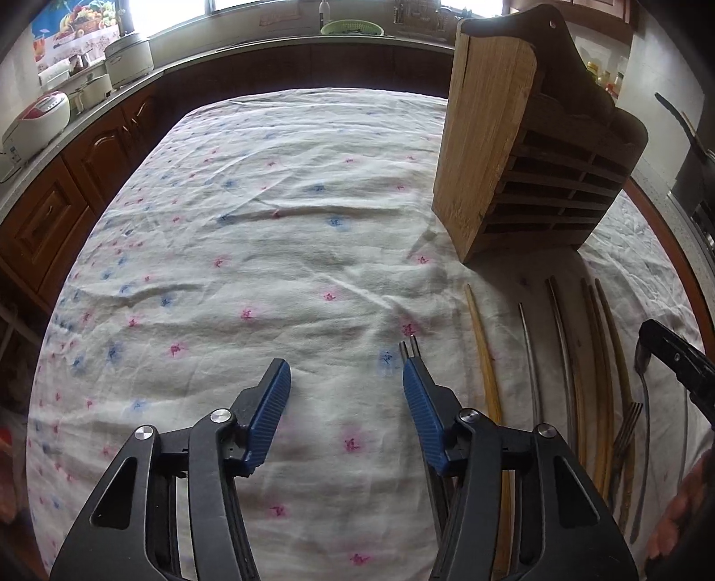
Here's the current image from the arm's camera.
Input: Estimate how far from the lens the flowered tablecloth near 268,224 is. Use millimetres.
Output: 180 mm, roughly.
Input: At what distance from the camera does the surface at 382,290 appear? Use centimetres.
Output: Depth: 15.2 cm.
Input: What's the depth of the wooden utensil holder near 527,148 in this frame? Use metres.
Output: Around 0.095 m.
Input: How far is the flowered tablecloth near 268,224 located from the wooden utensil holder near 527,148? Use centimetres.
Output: My estimate is 16.3 cm.
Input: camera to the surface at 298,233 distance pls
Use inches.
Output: The camera is 6.9 in from the surface at 298,233.
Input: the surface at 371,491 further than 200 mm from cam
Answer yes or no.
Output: no
